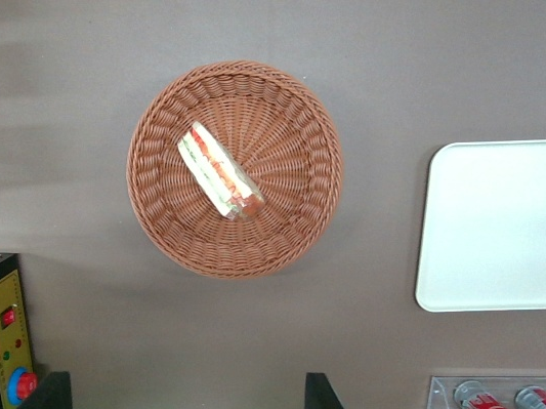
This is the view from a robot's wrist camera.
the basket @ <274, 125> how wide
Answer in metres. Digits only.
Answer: 0.289
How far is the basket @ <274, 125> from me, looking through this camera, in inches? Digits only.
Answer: 21.9
